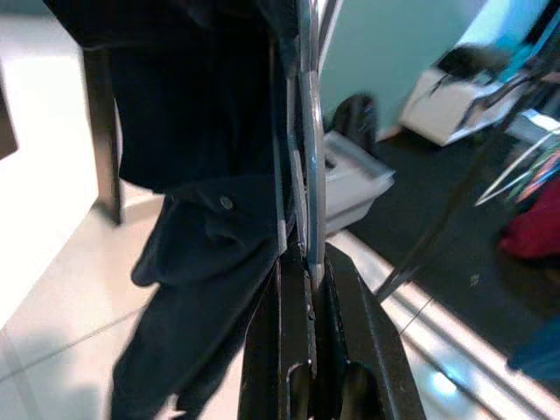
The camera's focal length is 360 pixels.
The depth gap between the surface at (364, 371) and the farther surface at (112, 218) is 106.3 cm.
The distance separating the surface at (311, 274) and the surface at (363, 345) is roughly 2.2 cm.
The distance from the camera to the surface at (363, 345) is 6.7 cm.
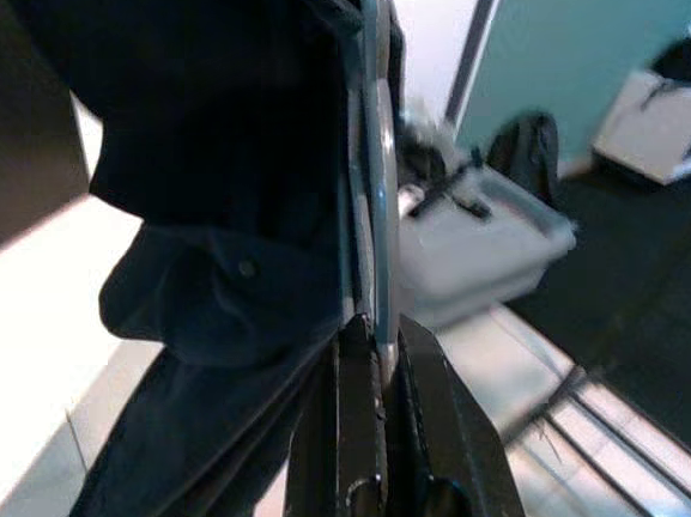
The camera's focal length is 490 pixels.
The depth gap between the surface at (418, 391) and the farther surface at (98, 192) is 11.3 cm.
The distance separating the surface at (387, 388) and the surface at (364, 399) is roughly 0.7 cm.
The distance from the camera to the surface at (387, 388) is 7.8 cm.
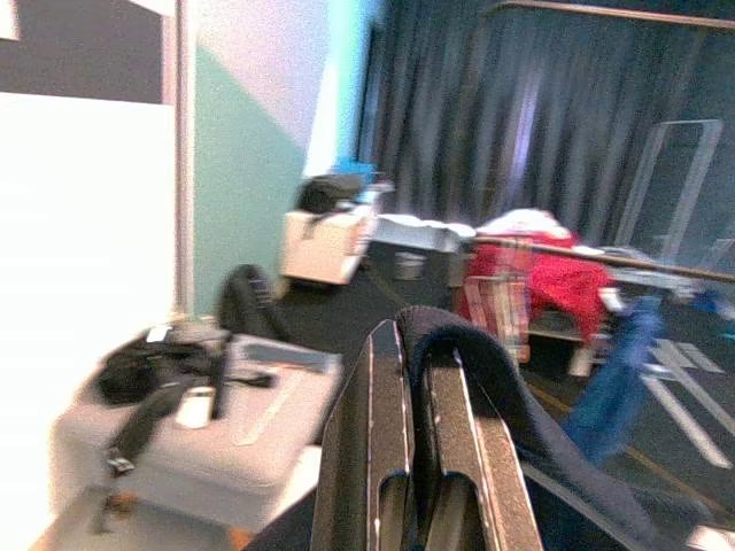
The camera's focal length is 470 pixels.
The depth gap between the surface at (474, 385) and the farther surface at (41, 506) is 86.4 cm.
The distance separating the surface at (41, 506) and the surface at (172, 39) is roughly 108.1 cm.
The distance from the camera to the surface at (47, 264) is 88.5 cm.
